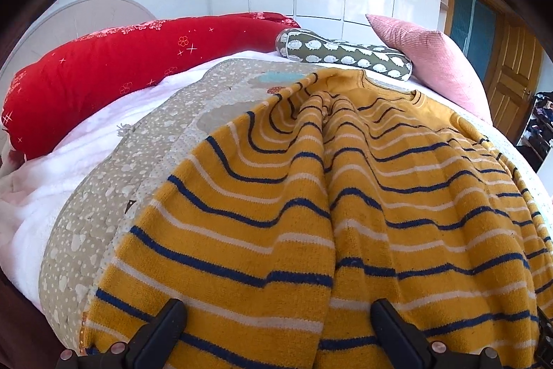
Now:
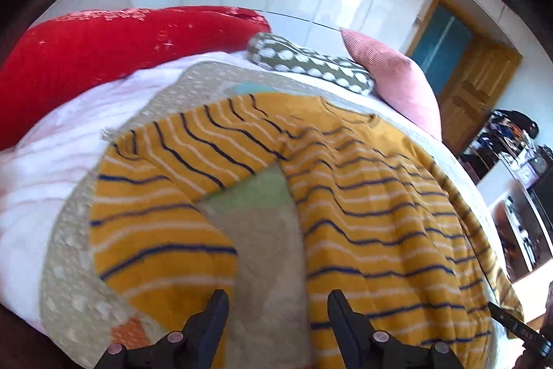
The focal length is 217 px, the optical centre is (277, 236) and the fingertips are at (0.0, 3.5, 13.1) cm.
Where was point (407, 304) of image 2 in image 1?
[471, 316]
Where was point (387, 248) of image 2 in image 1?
[443, 232]
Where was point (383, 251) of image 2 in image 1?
[438, 236]
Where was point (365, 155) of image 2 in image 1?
[407, 122]
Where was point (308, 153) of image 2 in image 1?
[335, 120]
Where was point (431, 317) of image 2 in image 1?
[503, 334]
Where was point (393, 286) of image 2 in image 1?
[455, 288]
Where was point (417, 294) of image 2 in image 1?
[487, 300]
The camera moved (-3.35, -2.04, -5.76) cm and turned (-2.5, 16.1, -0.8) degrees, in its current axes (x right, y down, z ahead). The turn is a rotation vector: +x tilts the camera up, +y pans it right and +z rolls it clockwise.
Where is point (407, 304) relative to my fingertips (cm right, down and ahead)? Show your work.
Same point in image 1: (471, 316)
Lens distortion: too large to triangulate
Estimated depth ≈ 17.2 cm
Right of the camera ≈ 12.3 cm
Down from the camera ≈ 6.4 cm
Offset = (right, down, depth) - fingertips = (12.3, 6.4, 17.2) - (0.0, 3.5, 13.1) = (12.3, 2.9, 4.1) cm
Between the fingers? no
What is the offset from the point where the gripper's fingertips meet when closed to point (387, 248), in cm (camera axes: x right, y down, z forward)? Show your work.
Same point in image 1: (443, 232)
Lens distortion: too large to triangulate
Estimated depth ≈ 21.1 cm
Right of the camera ≈ 11.7 cm
Down from the camera ≈ 1.2 cm
Offset = (right, down, depth) - fingertips = (11.7, 1.2, 21.1) - (0.0, 3.5, 13.1) = (11.7, -2.3, 8.0) cm
Between the fingers? no
